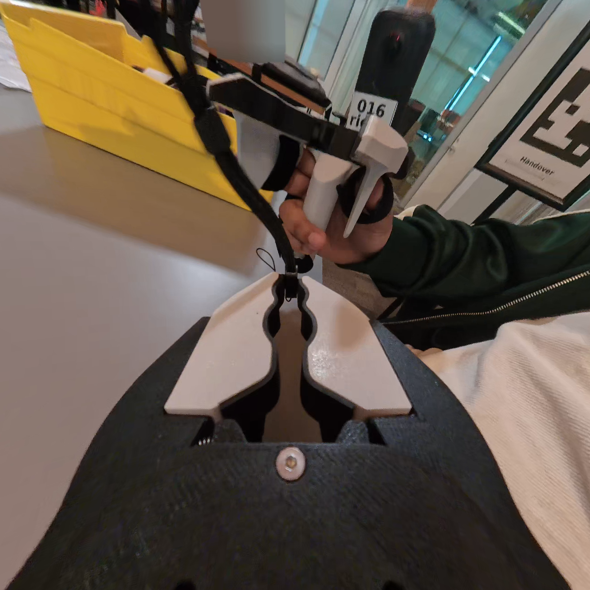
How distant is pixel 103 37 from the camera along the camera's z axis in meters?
0.34

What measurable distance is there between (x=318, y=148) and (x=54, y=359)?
21.1cm

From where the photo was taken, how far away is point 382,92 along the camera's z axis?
0.20m

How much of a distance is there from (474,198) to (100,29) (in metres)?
3.07

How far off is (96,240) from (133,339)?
109 millimetres

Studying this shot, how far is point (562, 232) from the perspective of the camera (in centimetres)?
26.6

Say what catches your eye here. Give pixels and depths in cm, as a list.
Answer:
- strap [223, 166]: 9.0 cm

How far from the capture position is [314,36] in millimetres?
4927

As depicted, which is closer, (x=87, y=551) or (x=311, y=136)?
(x=87, y=551)

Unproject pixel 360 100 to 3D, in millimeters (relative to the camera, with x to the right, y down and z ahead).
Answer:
(55, -165, 210)

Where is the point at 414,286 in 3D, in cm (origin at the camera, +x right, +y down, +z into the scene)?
(15.1, -1.0, 31.3)

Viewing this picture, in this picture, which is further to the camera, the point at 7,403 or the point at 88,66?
the point at 88,66

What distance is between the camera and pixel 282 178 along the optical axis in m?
0.19

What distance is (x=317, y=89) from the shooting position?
4.559ft

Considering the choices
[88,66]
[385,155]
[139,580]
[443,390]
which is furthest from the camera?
[88,66]

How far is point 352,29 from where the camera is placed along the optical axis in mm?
4646

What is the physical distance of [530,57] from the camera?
8.150 ft

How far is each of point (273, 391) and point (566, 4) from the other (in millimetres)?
4342
